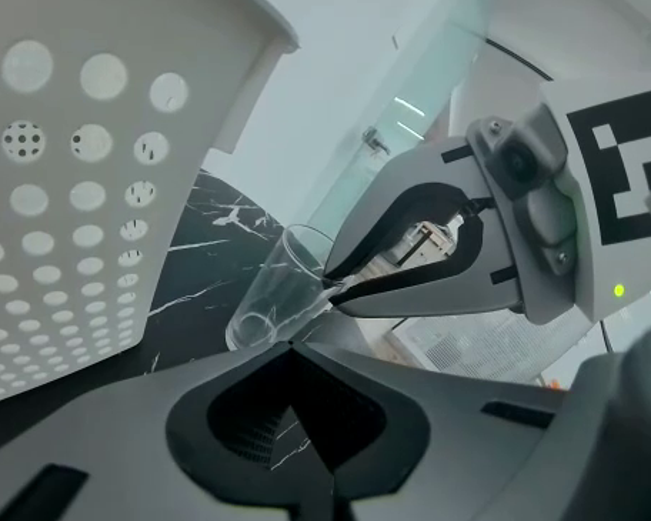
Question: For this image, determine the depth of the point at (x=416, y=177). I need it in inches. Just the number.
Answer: 4.2

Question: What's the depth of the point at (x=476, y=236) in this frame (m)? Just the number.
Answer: 0.102

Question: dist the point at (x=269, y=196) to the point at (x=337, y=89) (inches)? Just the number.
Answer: 19.8

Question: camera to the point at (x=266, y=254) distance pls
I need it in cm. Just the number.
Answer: 33.4

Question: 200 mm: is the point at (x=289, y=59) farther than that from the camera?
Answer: Yes.

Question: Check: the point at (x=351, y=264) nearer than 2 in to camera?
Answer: No.

